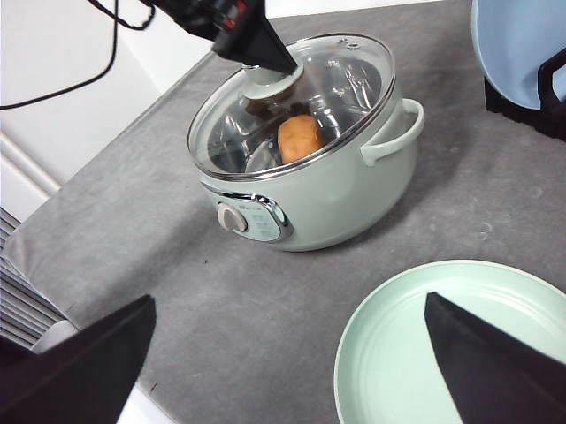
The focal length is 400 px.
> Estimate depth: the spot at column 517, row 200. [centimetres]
Around 40.5 cm.
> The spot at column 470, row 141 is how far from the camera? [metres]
Maybe 0.480 m.
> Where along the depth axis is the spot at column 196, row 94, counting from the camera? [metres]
Roughly 0.870 m.
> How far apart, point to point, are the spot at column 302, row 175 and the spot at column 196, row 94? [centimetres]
Approximately 59.6 cm.
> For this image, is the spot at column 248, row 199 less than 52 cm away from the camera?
yes
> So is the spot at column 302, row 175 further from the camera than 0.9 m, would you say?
no
